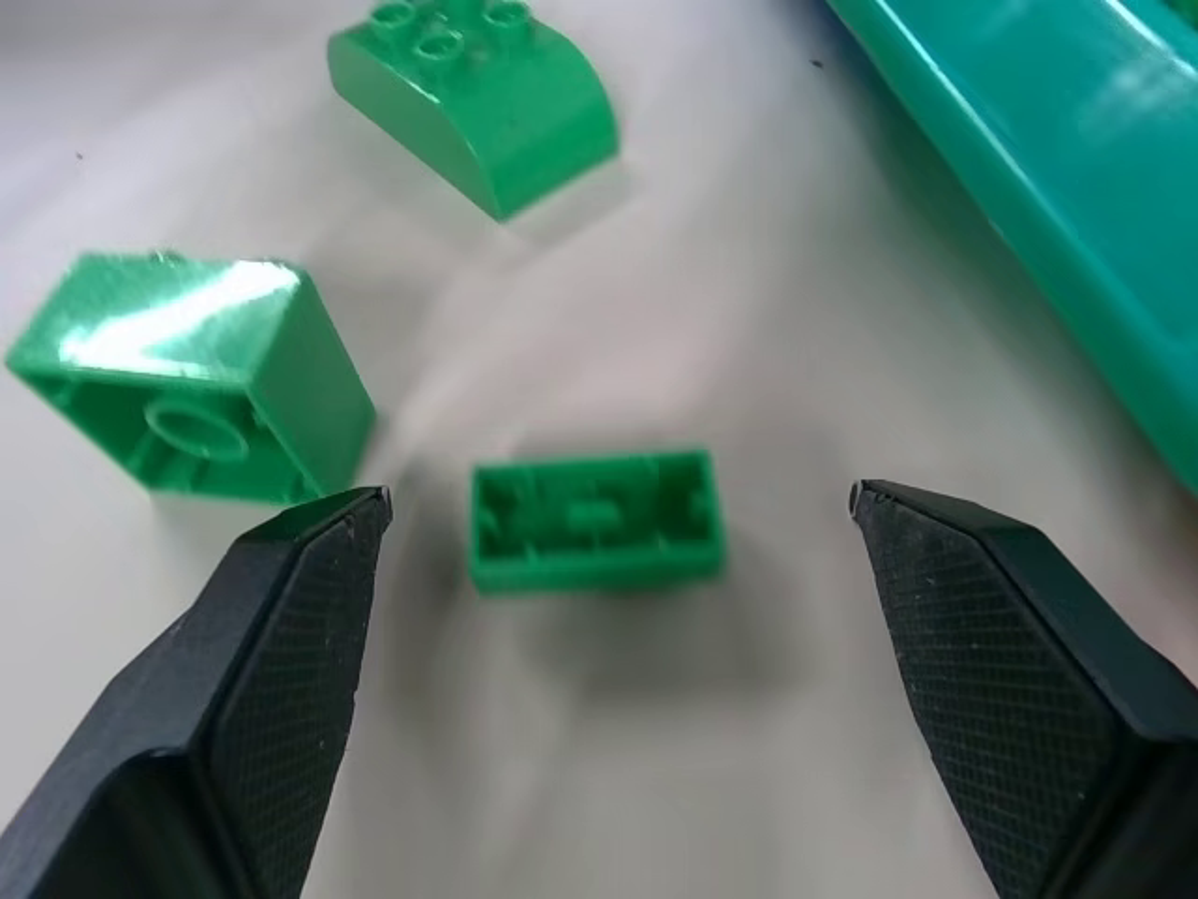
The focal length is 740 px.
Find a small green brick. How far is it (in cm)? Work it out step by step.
Position in the image: (596, 519)
Edges: (470, 532), (720, 515)
Size in the image = sqrt((720 - 470)**2 + (532 - 515)**2) = 251 px
Physical size ~ 3.3 cm
Depth = focal length * physical size / size in the image = 740 * 3.3 / 251 = 9.7 cm
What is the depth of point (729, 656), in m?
0.100
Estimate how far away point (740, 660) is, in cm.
10.0
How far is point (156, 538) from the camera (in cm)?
11.3
